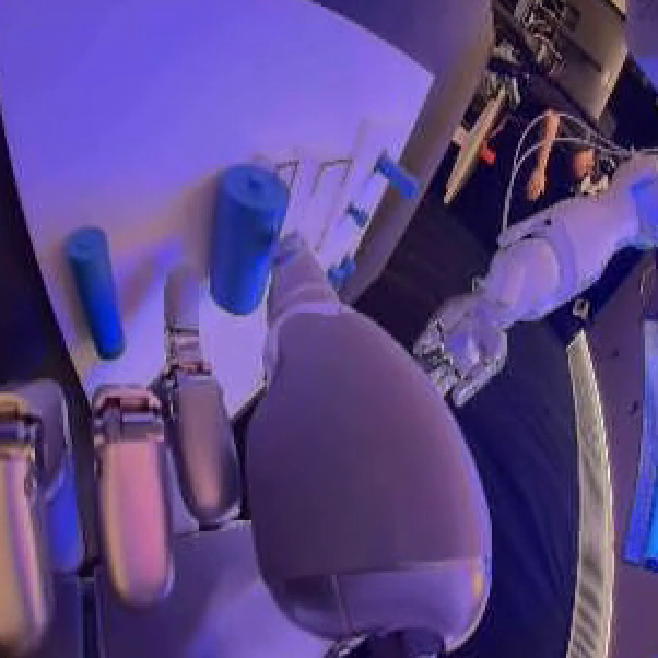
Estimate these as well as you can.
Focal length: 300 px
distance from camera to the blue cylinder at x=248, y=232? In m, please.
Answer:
0.125m
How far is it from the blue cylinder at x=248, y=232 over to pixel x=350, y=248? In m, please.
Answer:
0.259m
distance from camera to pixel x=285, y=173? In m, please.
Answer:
0.148m
